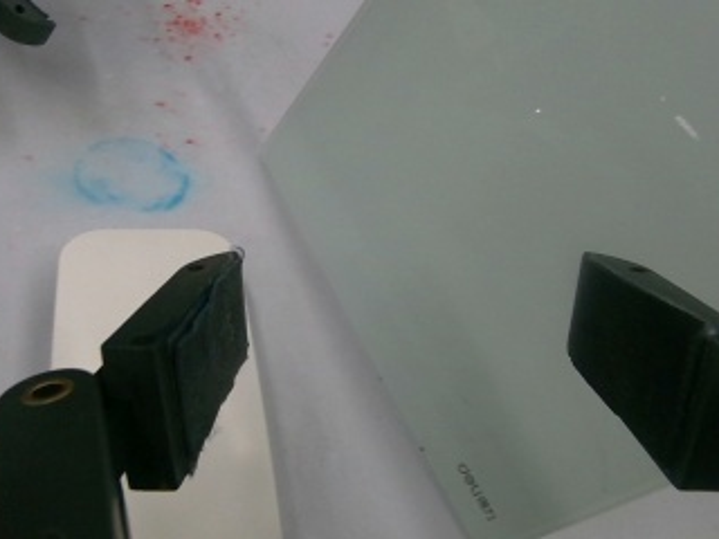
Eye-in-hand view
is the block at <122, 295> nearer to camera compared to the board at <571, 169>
Nope.
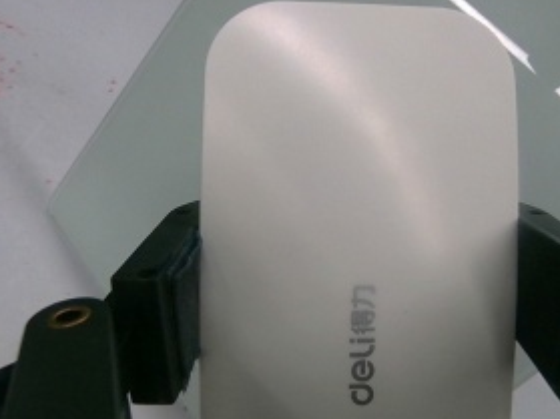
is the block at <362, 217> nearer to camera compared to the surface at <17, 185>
Yep.
